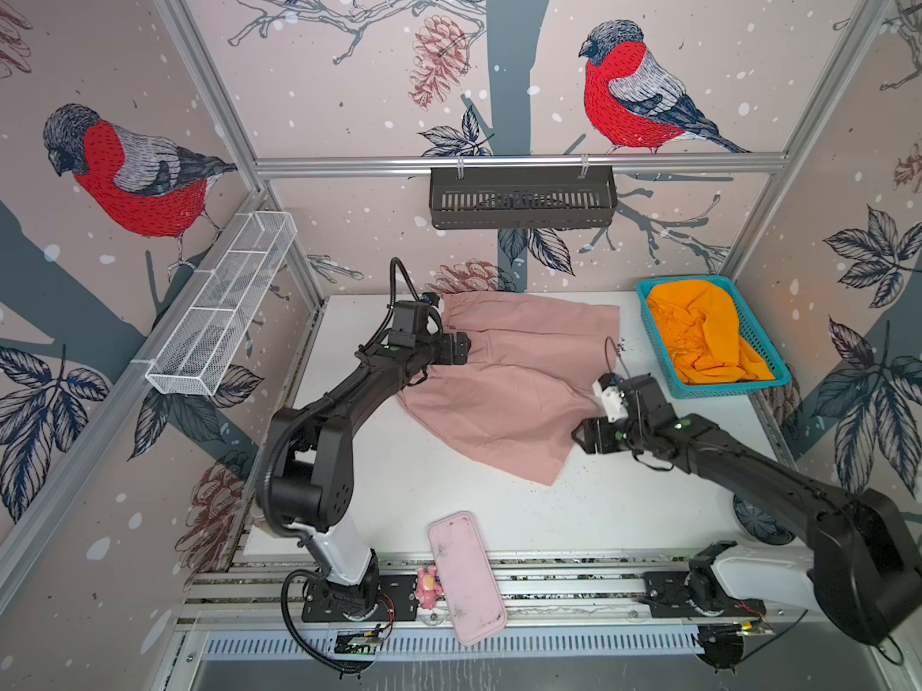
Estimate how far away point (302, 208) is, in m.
1.047
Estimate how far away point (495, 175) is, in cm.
93.8
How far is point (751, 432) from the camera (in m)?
0.966
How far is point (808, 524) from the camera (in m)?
0.448
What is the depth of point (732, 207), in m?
1.043
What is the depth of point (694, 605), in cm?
72.3
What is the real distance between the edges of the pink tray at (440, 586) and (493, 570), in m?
0.096
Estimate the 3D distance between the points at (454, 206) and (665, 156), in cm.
48.7
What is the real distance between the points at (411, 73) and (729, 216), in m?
0.825
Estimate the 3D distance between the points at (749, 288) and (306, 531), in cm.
113.8
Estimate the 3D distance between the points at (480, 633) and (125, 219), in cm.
86.7
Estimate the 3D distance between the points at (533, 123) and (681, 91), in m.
0.307
